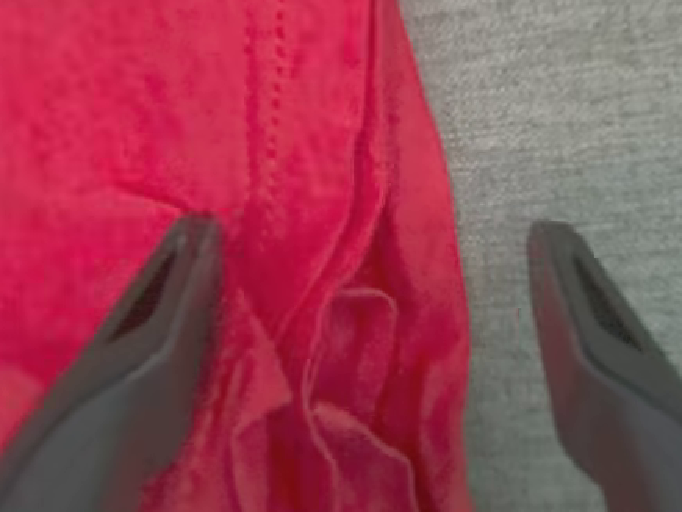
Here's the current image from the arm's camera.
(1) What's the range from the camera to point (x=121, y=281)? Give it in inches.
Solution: about 4.7 inches
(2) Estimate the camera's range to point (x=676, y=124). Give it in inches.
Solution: about 4.0 inches
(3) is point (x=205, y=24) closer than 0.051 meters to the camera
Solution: no
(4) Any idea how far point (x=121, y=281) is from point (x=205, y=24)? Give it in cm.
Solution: about 4.2 centimeters
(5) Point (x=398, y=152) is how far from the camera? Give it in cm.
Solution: about 10.9 centimeters
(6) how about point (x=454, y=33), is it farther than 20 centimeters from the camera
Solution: no
